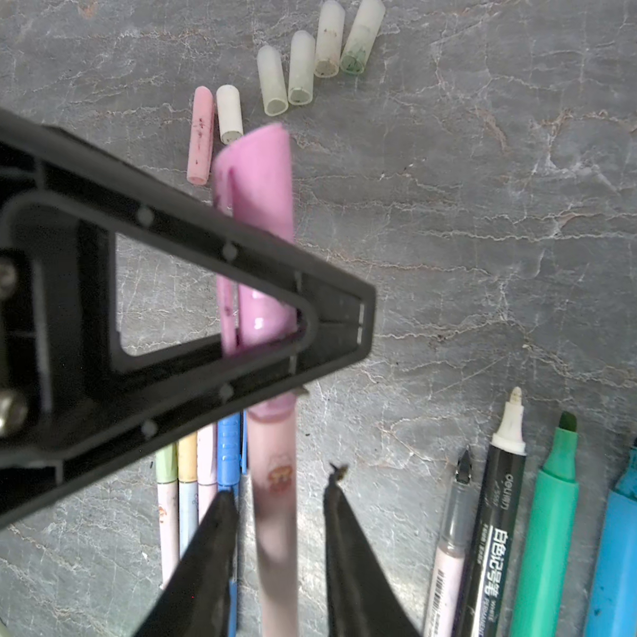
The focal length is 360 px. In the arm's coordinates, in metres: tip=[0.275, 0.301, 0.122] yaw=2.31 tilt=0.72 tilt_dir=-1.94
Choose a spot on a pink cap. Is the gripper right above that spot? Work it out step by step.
Pink cap: at (200, 142)
Spot straight below the gripper: (271, 512)
Error right in the image ~ -0.085 m
Error up in the image ~ 0.171 m
Image right, in the arm's axes = (cos(yaw), sin(yaw)) = (cos(2.31), sin(2.31)) = (-0.674, 0.739)
Image up, in the arm's axes = (-sin(yaw), cos(yaw)) = (-0.739, -0.674)
Move = error right * image right + error up * image up = -0.085 * (-0.674, 0.739) + 0.171 * (-0.739, -0.674) = (-0.069, -0.178) m
Goal = tip + move = (0.275, 0.301) + (-0.069, -0.178) = (0.206, 0.123) m
Length of the move = sqrt((-0.069)**2 + (-0.178)**2) = 0.191 m
Lined up (within 0.02 m)? 0.191 >= 0.02, so no
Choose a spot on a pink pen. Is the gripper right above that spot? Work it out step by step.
Pink pen: at (254, 197)
Spot straight below the gripper: (271, 512)
Error right in the image ~ 0.007 m (as if seen from straight overhead; perspective puts the point's pixel left of the landing spot)
Error up in the image ~ 0.068 m
Image right, in the arm's axes = (cos(yaw), sin(yaw)) = (cos(2.31), sin(2.31)) = (-0.674, 0.739)
Image up, in the arm's axes = (-sin(yaw), cos(yaw)) = (-0.739, -0.674)
Move = error right * image right + error up * image up = 0.007 * (-0.674, 0.739) + 0.068 * (-0.739, -0.674) = (-0.055, -0.041) m
Goal = tip + move = (0.275, 0.301) + (-0.055, -0.041) = (0.220, 0.260) m
Length of the move = sqrt((-0.055)**2 + (-0.041)**2) = 0.069 m
Lined up (within 0.02 m)? 0.069 >= 0.02, so no
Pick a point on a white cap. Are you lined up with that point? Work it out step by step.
White cap: at (229, 100)
Spot straight below the gripper: (271, 512)
Error right in the image ~ -0.065 m
Error up in the image ~ 0.193 m
Image right, in the arm's axes = (cos(yaw), sin(yaw)) = (cos(2.31), sin(2.31)) = (-0.674, 0.739)
Image up, in the arm's axes = (-sin(yaw), cos(yaw)) = (-0.739, -0.674)
Move = error right * image right + error up * image up = -0.065 * (-0.674, 0.739) + 0.193 * (-0.739, -0.674) = (-0.099, -0.178) m
Goal = tip + move = (0.275, 0.301) + (-0.099, -0.178) = (0.176, 0.123) m
Length of the move = sqrt((-0.099)**2 + (-0.178)**2) = 0.204 m
Lined up (within 0.02 m)? 0.204 >= 0.02, so no
